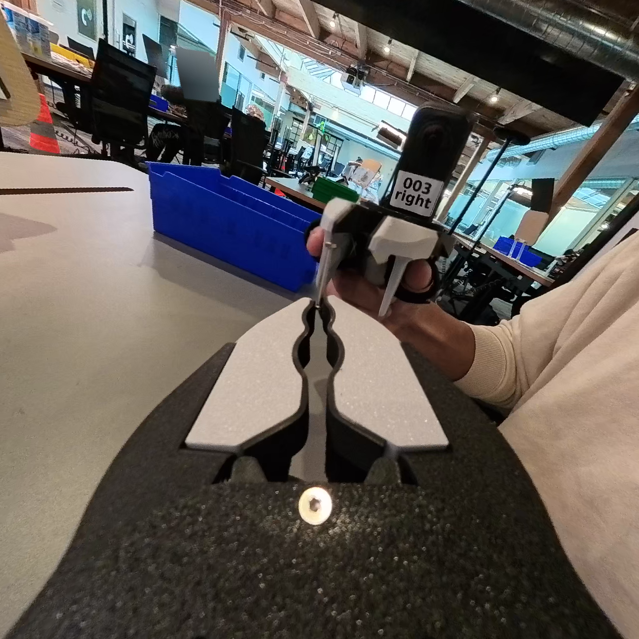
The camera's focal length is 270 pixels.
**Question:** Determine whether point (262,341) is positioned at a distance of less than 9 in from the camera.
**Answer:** yep

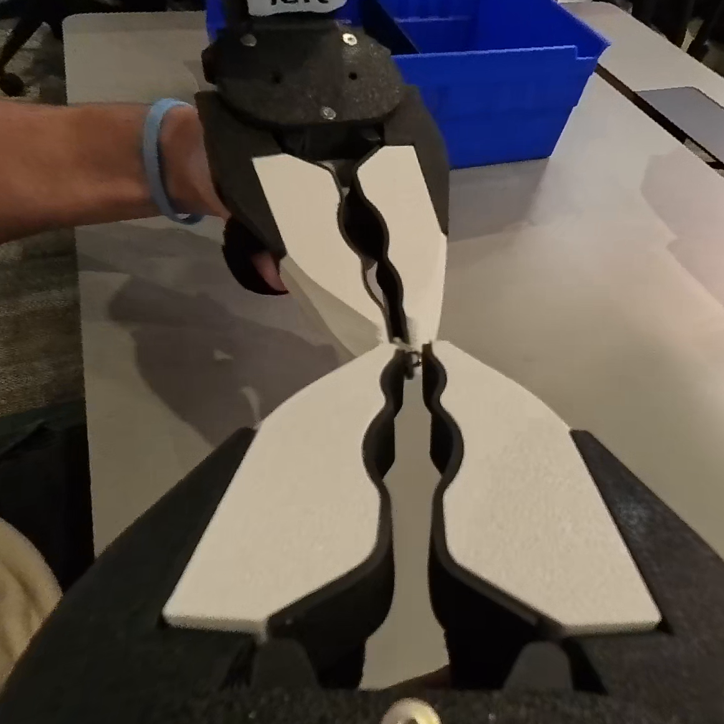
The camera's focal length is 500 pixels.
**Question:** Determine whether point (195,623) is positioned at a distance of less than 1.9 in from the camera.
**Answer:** nope

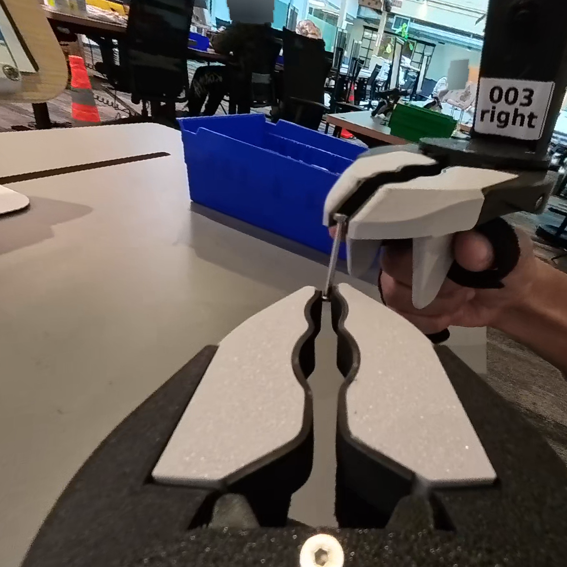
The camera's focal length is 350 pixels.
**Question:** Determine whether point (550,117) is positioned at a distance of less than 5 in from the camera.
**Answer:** nope

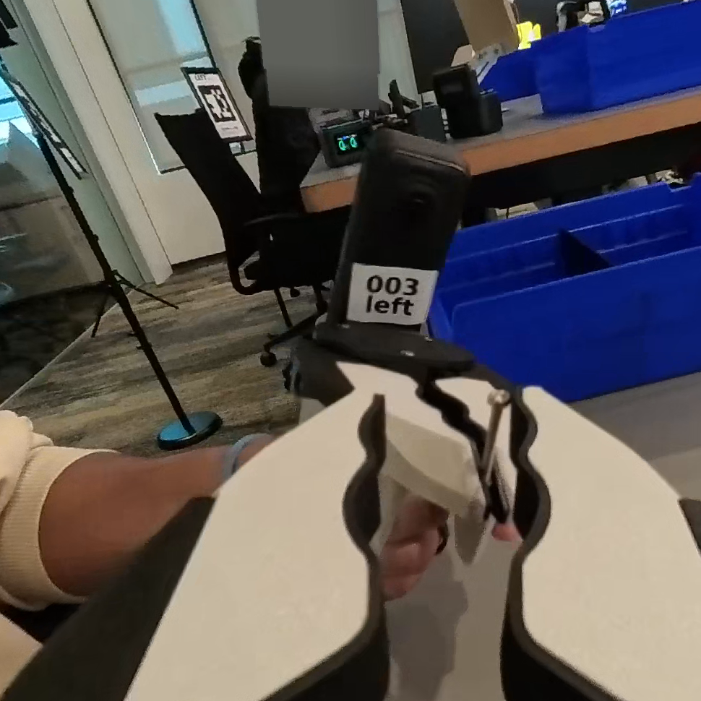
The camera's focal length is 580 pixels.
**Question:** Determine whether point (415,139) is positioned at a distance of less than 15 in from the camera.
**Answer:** yep

